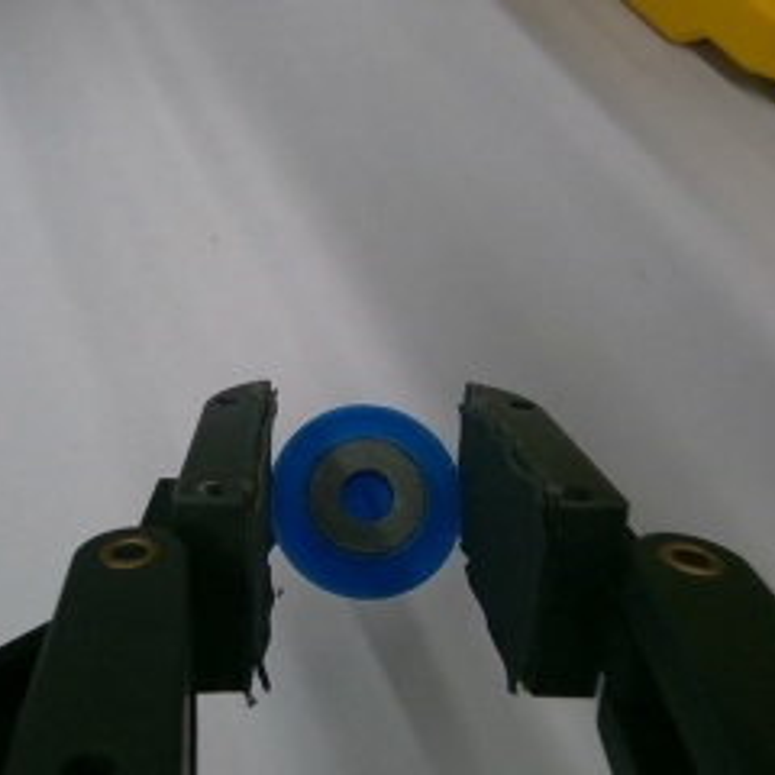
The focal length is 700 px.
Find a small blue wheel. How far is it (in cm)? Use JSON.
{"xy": [366, 498], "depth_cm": 8.7}
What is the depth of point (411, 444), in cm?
8.7
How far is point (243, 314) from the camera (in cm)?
17.0
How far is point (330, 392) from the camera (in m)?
0.158
